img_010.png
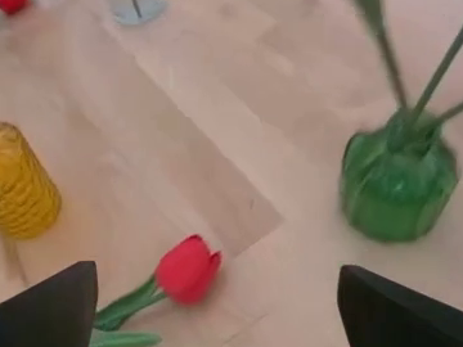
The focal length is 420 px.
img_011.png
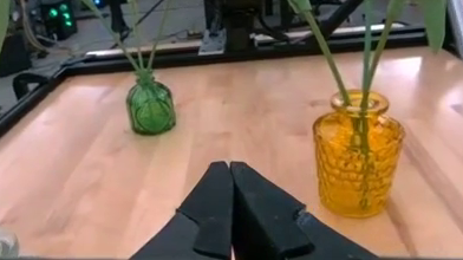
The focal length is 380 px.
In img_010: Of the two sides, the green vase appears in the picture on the right.
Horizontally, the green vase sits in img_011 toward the left.
